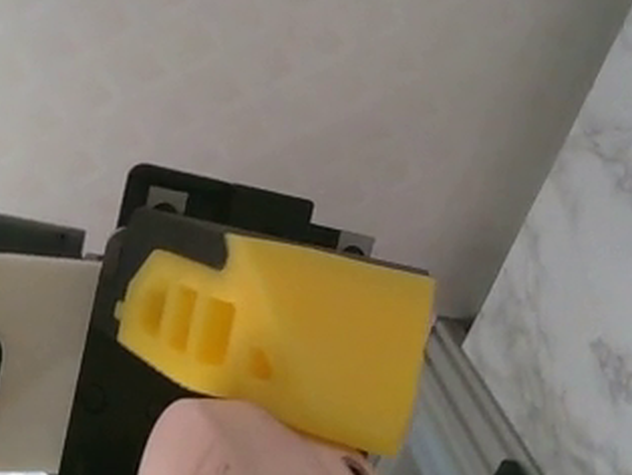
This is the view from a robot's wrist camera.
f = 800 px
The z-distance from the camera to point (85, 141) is 70.3 cm.
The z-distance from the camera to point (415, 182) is 80.2 cm.
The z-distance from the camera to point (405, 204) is 81.0 cm.
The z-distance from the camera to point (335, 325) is 11.0 cm.
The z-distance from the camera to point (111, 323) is 16.6 cm.
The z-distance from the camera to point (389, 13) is 72.2 cm.
